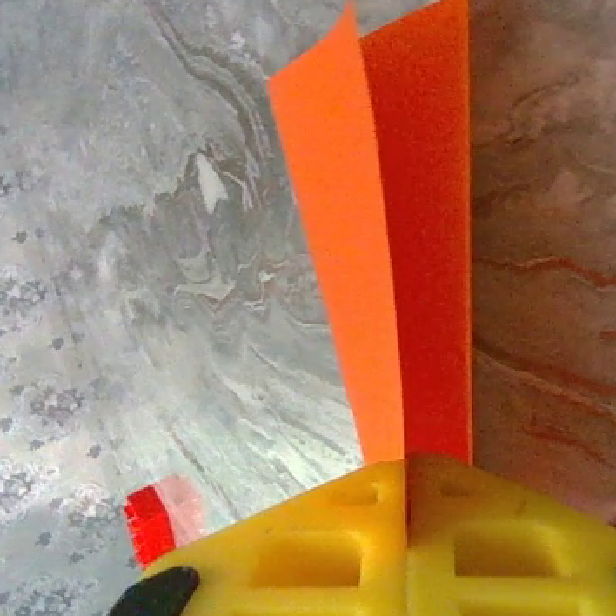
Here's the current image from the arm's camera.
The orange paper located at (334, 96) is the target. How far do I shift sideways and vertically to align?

1 cm to the left and 4 cm up

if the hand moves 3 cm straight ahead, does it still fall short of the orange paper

yes

